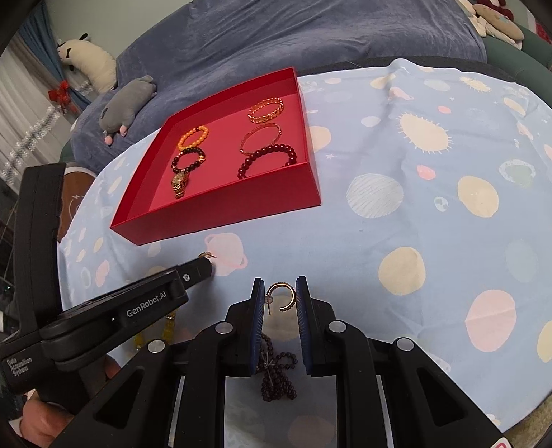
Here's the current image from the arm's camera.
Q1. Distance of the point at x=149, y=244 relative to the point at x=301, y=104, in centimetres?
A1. 23.6 centimetres

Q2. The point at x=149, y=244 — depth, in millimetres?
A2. 243 millimetres

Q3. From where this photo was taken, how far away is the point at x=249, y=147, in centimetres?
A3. 27.0 centimetres

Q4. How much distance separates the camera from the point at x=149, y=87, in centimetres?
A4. 98.5 centimetres

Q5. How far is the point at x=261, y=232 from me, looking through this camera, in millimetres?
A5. 190 millimetres

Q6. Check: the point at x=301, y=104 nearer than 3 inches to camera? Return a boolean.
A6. false

